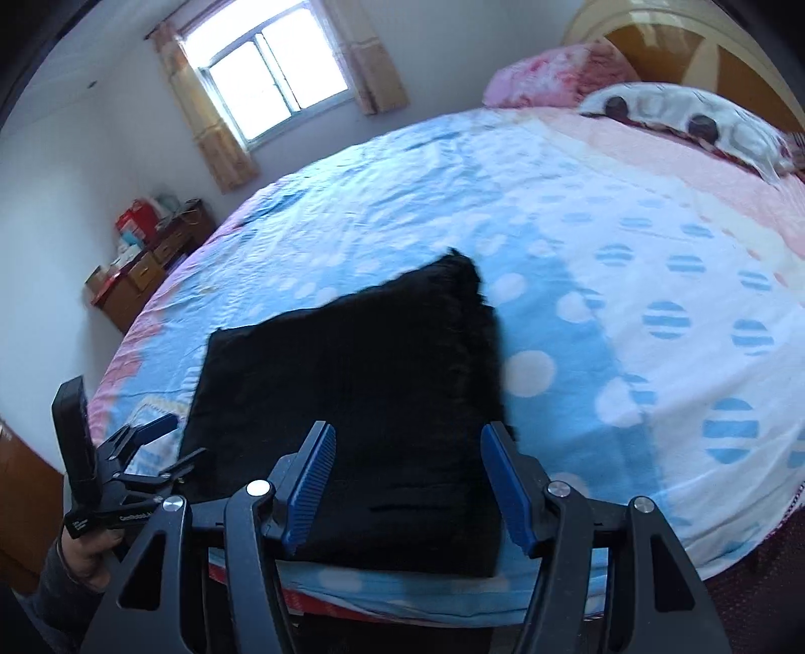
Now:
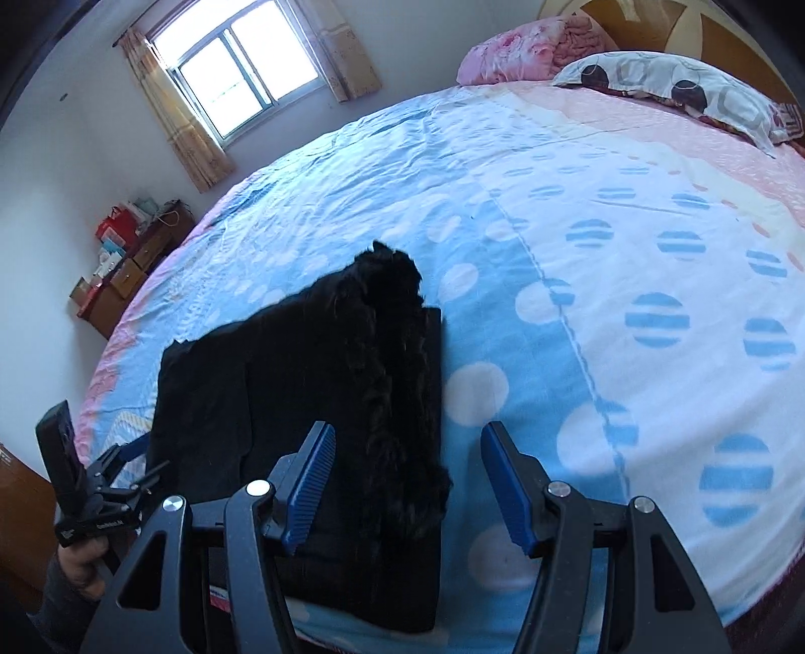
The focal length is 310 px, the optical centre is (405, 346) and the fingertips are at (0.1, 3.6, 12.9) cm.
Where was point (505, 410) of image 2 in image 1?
[554, 385]
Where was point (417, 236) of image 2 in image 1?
[467, 249]
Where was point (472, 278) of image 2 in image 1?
[521, 286]
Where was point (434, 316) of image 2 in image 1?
[490, 313]
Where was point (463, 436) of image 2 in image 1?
[522, 405]
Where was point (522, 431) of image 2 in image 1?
[568, 399]
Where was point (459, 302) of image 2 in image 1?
[513, 304]
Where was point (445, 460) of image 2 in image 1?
[510, 423]
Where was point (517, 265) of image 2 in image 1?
[558, 277]
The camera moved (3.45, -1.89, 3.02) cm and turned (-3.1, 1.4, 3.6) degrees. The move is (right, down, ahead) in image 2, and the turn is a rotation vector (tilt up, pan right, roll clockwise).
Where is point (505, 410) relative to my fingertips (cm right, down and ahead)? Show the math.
In image 1: (554, 385)
Lens distortion: small
Corrected for the turn = (554, 385) rotated by (3.1, -1.4, -3.6) degrees = (546, 359)
Disparity in y = 359 − 410 = -51 px
Pixels from centre = 359 − 346 = 13 px
Depth = (focal length × move down − pixels from centre × move ahead) ÷ disparity = (310 × (-1.89) − 13 × 3.02) ÷ (-51) = (-585.9 − 39.26) ÷ (-51) = -625.16 ÷ (-51) = 12.3 cm
Right of the camera ≈ 4.2 cm
Down from the camera ≈ 2.7 cm
From the fingertips = (right, down, depth) − fingertips = (4.2, 2.7, 12.3) − (0.1, 3.6, 12.9) = (4.1, -0.9, -0.6) cm
Would the fingertips close on that exact spot? maybe
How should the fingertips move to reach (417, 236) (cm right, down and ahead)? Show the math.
In image 1: (467, 249)
Lens distortion: too large to triangulate
Depth by eye ≈ 24.5 cm
Right of the camera ≈ 1.0 cm
Down from the camera ≈ -9.1 cm
From the fingertips = (right, down, depth) − fingertips = (1.0, -9.1, 24.5) − (0.1, 3.6, 12.9) = (0.9, -12.7, 11.6) cm
Would the fingertips close on that exact spot? no
